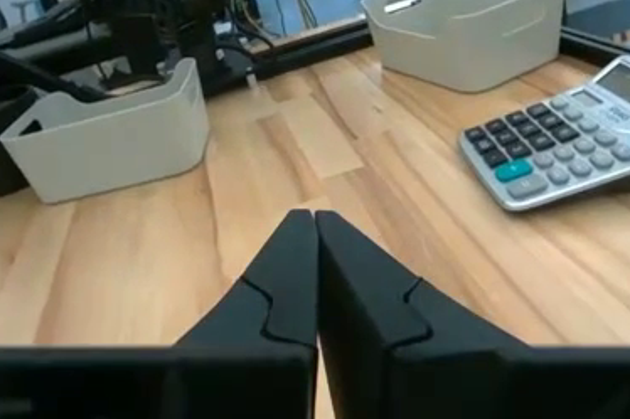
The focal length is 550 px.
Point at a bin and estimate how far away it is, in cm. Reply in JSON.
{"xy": [465, 24], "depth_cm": 50.6}
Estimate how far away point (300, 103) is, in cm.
63.4
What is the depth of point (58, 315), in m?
0.39
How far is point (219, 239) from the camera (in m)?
0.43
